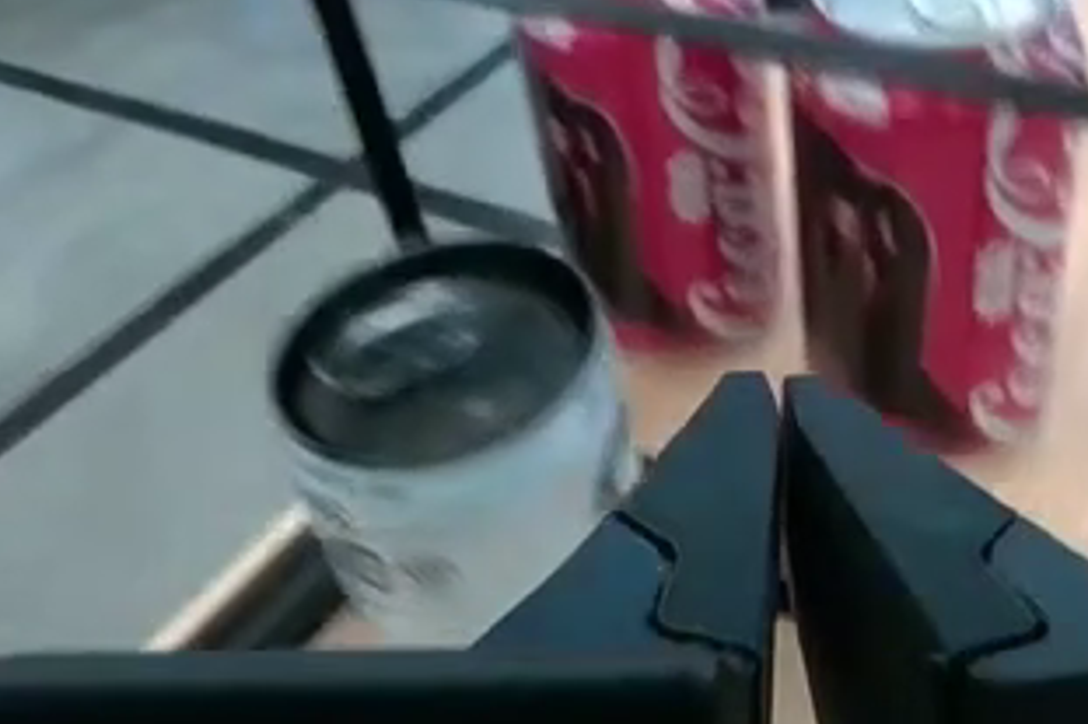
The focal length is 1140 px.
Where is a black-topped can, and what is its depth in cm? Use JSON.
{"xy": [442, 379], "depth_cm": 17.9}
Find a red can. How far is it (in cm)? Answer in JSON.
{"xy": [932, 176], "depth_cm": 23.7}
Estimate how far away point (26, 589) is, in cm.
138.4
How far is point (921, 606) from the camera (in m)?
0.063
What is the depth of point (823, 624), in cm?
8.5
